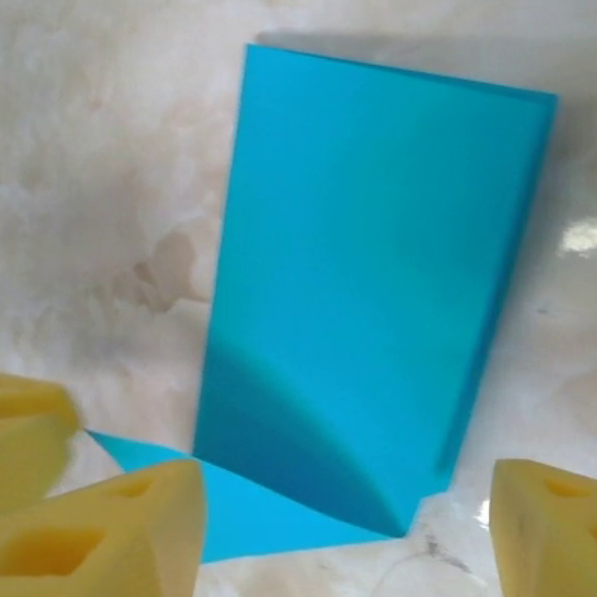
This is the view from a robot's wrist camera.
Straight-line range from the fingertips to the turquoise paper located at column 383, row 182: 74 millimetres.
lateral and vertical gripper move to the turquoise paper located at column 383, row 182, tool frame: Right 9 millimetres; up 28 millimetres.
